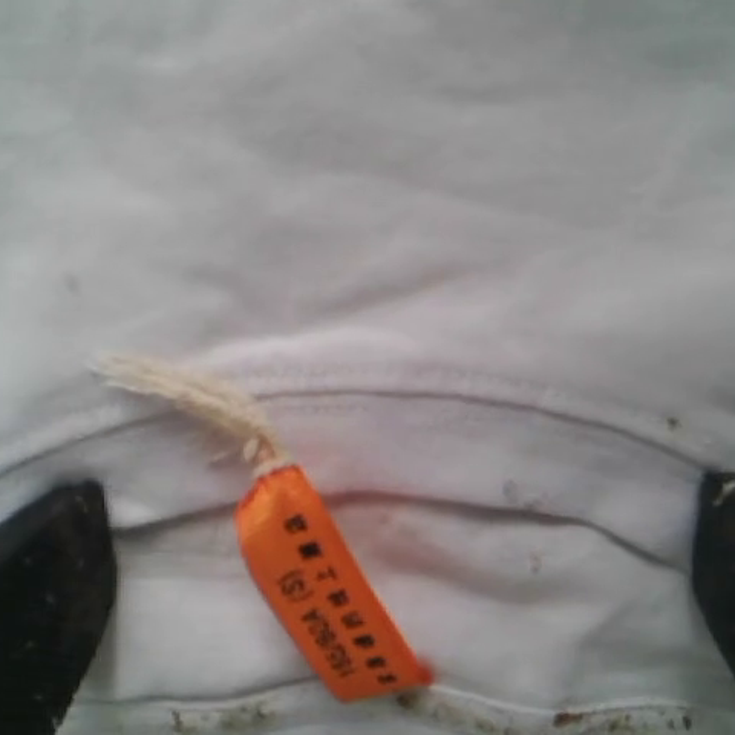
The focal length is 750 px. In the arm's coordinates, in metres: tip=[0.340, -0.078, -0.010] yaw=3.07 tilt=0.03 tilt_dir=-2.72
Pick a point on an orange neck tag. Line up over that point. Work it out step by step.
Orange neck tag: at (316, 602)
Going straight down, the gripper lands at: (402, 522)
Error right in the image ≈ -0.013 m
Error up in the image ≈ -0.003 m
Image right, in the arm's axes = (cos(yaw), sin(yaw)) = (cos(3.07), sin(3.07)) = (-0.997, 0.072)
Image up, in the arm's axes = (-sin(yaw), cos(yaw)) = (-0.072, -0.997)
Move = error right × image right + error up × image up = -0.013 × (-0.997, 0.072) + (-0.003) × (-0.072, -0.997) = (0.013, 0.002) m
Goal = tip + move = (0.340, -0.078) + (0.013, 0.002) = (0.353, -0.076) m
Distance to move = √(0.013² + 0.002²) = 0.013 m
Lined up already (within 0.02 m)? 0.013 < 0.02, so yes
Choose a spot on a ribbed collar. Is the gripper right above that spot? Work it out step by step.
Ribbed collar: at (548, 421)
Going straight down, the gripper lands at: (402, 522)
Error right in the image ≈ 0.023 m
Error up in the image ≈ 0.018 m
Image right, in the arm's axes = (cos(yaw), sin(yaw)) = (cos(3.07), sin(3.07)) = (-0.997, 0.072)
Image up, in the arm's axes = (-sin(yaw), cos(yaw)) = (-0.072, -0.997)
Move = error right × image right + error up × image up = 0.023 × (-0.997, 0.072) + 0.018 × (-0.072, -0.997) = (-0.024, -0.016) m
Goal = tip + move = (0.340, -0.078) + (-0.024, -0.016) = (0.316, -0.094) m
Distance to move = √((-0.024)² + (-0.016)²) = 0.029 m
Lined up (within 0.02 m)? 0.029 ≥ 0.02, so no
